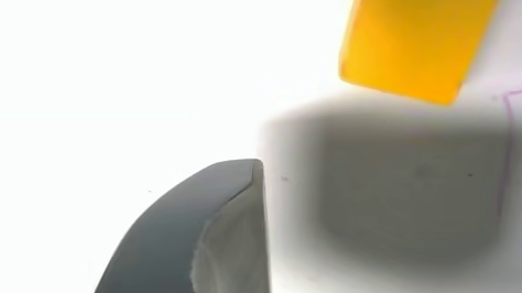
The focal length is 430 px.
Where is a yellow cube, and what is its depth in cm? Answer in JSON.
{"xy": [420, 24], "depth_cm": 13.5}
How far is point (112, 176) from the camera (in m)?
0.225
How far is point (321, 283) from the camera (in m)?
0.238
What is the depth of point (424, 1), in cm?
13.1
